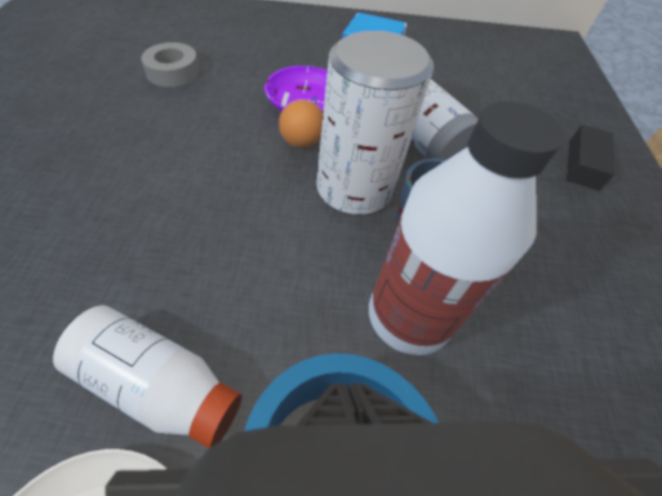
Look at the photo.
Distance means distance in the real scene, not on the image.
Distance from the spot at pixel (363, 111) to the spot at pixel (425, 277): 112 mm
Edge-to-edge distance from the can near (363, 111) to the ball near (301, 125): 21 mm
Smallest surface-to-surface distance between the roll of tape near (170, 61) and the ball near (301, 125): 136 mm
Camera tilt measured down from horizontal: 54 degrees
